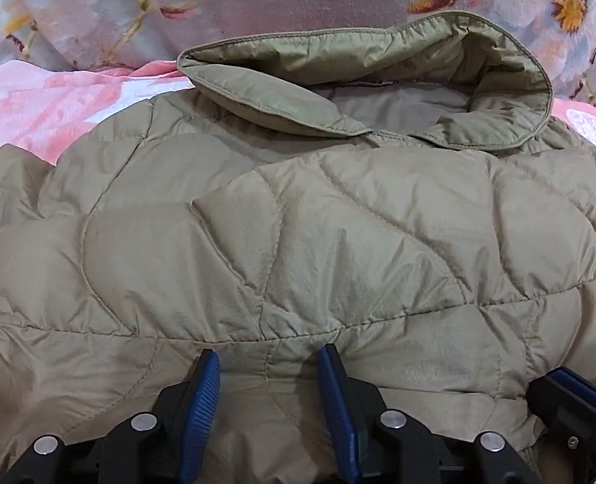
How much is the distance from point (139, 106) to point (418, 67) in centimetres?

21.6 centimeters

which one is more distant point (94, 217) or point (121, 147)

Point (121, 147)

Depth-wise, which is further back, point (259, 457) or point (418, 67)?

Point (418, 67)

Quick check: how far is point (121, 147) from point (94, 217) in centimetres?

7.6 centimeters

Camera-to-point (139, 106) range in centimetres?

22.9 centimeters

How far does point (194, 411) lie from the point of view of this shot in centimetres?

7.8 centimeters

